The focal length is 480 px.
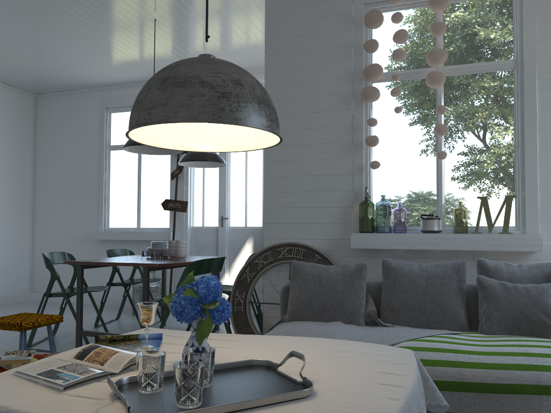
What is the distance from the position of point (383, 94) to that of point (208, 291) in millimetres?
3162

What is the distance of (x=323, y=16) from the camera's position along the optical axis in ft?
14.6

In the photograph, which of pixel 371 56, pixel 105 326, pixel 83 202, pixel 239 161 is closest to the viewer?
pixel 371 56

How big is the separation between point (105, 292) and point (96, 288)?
685mm

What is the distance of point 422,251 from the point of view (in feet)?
13.4

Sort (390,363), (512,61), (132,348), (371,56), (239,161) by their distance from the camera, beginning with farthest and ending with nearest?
(239,161) → (371,56) → (512,61) → (132,348) → (390,363)

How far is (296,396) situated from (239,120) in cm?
91

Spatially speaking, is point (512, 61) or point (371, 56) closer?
point (512, 61)

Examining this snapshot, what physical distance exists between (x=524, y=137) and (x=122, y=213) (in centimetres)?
615

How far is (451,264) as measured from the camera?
143 inches

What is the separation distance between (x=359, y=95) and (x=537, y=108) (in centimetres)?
145

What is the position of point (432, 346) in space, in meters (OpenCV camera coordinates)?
(0.96, 0.80, 2.92)

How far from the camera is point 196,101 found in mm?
1583

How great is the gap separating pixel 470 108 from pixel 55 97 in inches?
281

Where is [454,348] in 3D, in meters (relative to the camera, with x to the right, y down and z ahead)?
(1.08, 0.81, 2.88)

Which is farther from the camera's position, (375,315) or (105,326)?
(105,326)

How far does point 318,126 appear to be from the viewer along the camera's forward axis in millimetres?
4429

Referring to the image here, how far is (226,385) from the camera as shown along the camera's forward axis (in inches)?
62.3

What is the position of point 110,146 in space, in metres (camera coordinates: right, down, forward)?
(-2.80, -1.16, 8.08)

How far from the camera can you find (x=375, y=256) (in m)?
4.22

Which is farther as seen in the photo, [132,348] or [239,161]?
[239,161]

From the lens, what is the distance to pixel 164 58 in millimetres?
6732

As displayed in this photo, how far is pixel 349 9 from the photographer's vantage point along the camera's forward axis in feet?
14.4
